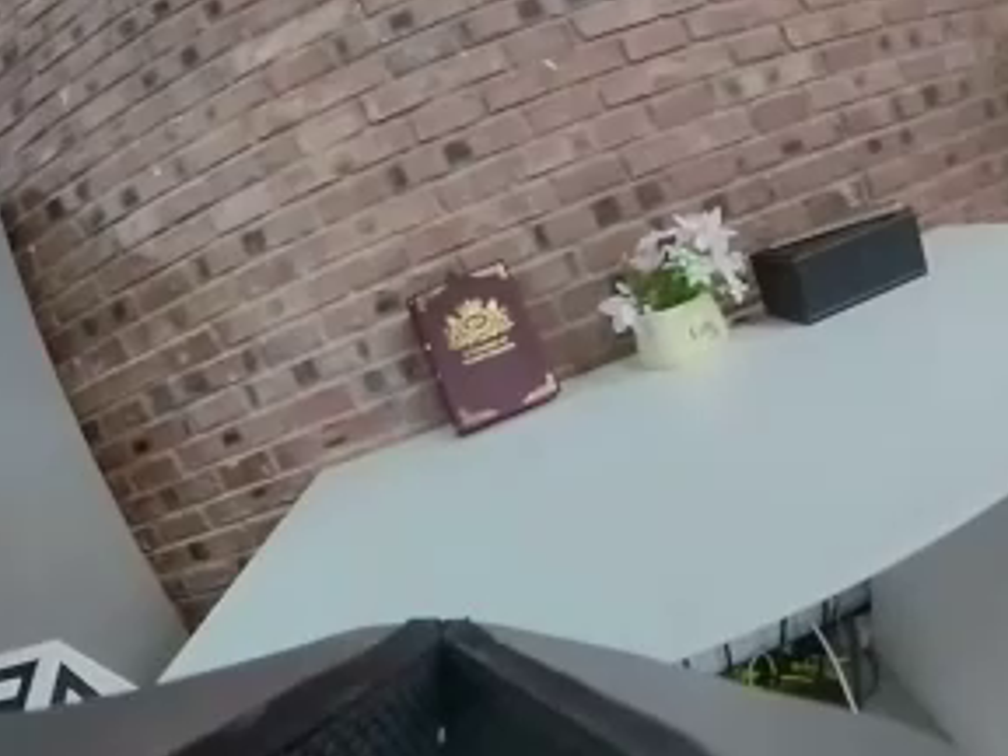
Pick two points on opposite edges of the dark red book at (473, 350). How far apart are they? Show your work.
Actual size ≈ 15.7 cm
Edges: (431, 369), (531, 326)
Size in the image = √((531 - 431)² + (369 - 326)²) = 109 px
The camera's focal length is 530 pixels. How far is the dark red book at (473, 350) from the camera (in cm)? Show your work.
Distance = focal length × actual size / size in the image = 530 × 15.7 / 109 = 76.3 cm
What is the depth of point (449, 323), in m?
0.77
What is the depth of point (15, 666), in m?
0.17
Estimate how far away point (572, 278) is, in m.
0.82
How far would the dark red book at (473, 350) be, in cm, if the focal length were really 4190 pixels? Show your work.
Distance = focal length × actual size / size in the image = 4190 × 15.7 / 109 = 603.5 cm
